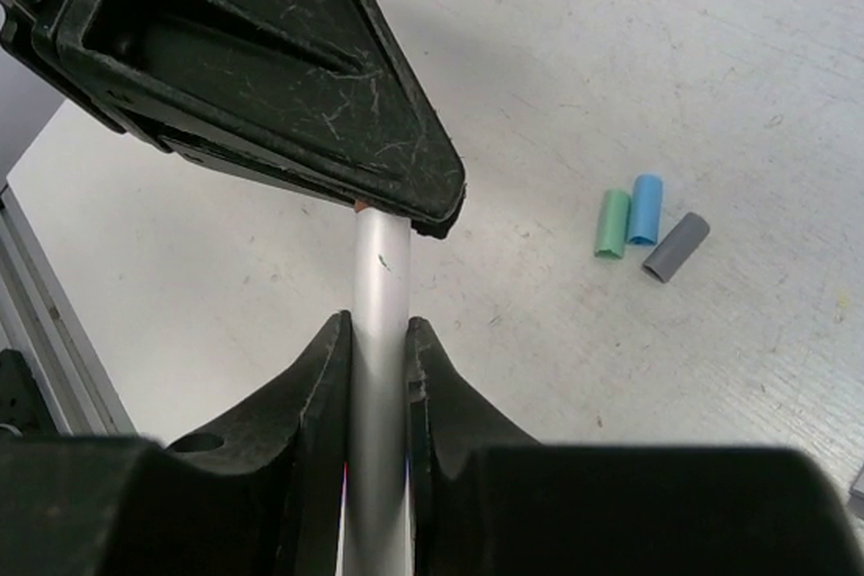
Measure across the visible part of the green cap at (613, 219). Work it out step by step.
True size ≈ 3.2 cm
Edge pixels: (607, 257), (618, 190)
Size in the image = sqrt((618 - 607)^2 + (257 - 190)^2) = 68 px
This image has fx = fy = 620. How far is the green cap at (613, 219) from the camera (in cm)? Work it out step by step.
Distance = focal length * true size / size in the image = 620 * 3.2 / 68 = 29.2 cm
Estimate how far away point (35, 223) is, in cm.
51.0
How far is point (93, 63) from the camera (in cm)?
11.1
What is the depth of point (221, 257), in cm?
39.6
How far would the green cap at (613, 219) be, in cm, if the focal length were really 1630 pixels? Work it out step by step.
Distance = focal length * true size / size in the image = 1630 * 3.2 / 68 = 76.7 cm
